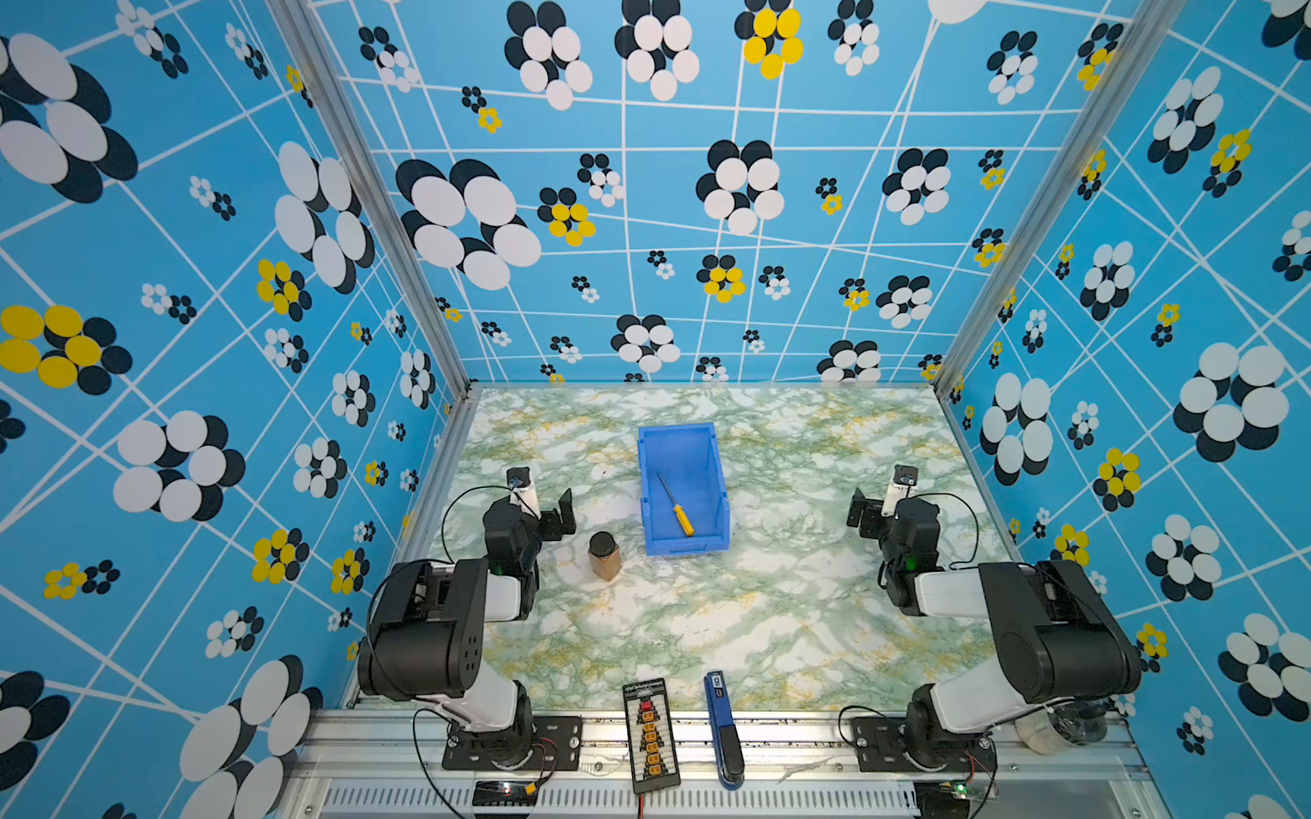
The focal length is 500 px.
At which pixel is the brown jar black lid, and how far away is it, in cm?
(605, 553), 84.7 cm
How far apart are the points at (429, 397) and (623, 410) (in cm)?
43.7
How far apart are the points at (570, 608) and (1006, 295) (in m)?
1.05
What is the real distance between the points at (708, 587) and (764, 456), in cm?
32.3
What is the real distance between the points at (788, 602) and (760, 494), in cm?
22.6
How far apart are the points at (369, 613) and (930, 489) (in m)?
1.00
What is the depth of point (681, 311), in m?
1.12
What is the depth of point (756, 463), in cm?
108.5
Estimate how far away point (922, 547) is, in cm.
72.8
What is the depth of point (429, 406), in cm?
113.6
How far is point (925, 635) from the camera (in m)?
0.85
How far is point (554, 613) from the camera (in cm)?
88.4
